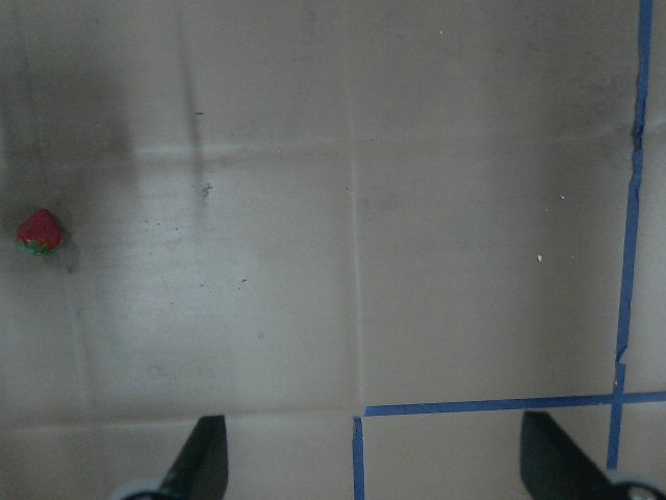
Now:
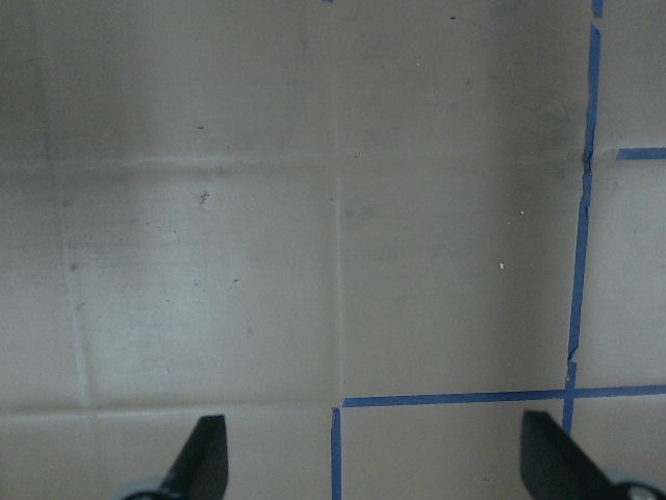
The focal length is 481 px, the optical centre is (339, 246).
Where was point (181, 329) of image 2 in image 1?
[187, 334]
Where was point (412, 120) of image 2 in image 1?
[435, 96]
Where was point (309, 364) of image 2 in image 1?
[327, 369]
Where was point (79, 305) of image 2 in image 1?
[78, 311]
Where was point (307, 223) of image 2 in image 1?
[320, 216]
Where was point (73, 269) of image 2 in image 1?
[70, 272]
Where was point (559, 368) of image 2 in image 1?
[606, 370]
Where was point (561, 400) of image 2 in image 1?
[608, 406]
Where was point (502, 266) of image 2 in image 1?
[539, 258]
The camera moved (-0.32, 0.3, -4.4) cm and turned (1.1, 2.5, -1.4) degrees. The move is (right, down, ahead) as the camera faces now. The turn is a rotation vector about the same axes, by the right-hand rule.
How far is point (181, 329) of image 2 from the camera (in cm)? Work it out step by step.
Match in image 1: (187, 334)
Lens distortion: small
Corrected for the turn = (187, 334) rotated by (-1.1, -2.5, 1.4) degrees = (161, 341)
Parallax in x = 161 - 181 = -20 px
Pixels from centre = 161 - 339 = -178 px
Depth = (focal length * move right - pixels from centre * move ahead) / parallax = (481 * (-0.32) - (-178) * (-4.4)) / (-20) = (-153.92 - 783.2) / (-20) = -937.12 / (-20) = 46.9 cm
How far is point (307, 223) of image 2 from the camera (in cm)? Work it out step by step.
Match in image 1: (320, 216)
Lens distortion: small
Corrected for the turn = (320, 216) rotated by (-1.1, -2.5, 1.4) degrees = (300, 224)
Parallax in x = 300 - 307 = -7 px, too small to triangulate
Depth ~ 44.7 cm
